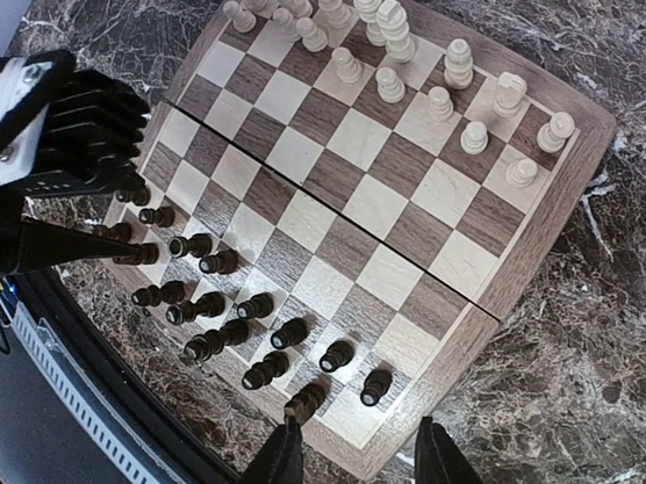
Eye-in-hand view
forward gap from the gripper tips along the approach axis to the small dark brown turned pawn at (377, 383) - 103 mm
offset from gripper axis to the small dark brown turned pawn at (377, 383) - 11 mm right; 85 mm down
